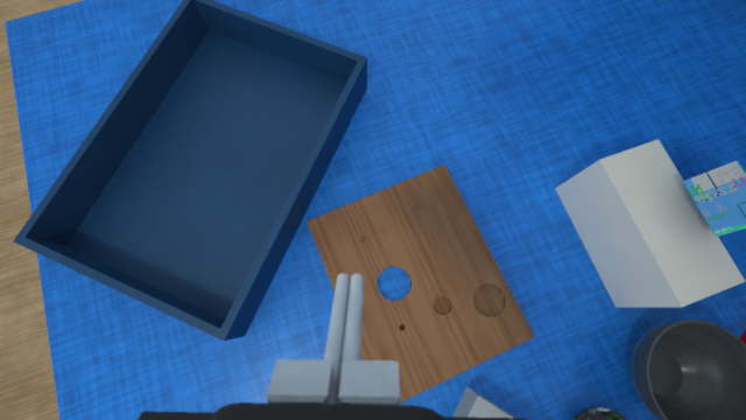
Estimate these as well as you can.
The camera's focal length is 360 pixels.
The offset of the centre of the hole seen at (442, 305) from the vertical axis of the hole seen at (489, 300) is 0.048 meters.
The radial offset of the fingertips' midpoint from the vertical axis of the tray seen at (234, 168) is 0.218 meters.
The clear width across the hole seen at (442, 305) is 0.019 meters.
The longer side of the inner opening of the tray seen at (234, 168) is 0.296 meters.
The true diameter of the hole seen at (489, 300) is 0.033 meters.
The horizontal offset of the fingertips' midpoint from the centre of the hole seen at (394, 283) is 0.037 meters.
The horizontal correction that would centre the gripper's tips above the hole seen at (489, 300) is 0.130 meters.
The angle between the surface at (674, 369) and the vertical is 89 degrees.
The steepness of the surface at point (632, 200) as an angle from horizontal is 0 degrees.
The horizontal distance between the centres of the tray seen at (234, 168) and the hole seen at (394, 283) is 0.233 meters.
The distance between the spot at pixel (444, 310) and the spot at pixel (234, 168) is 0.274 meters.
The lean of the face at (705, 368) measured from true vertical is 43 degrees.
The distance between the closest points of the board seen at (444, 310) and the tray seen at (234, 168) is 0.007 meters.
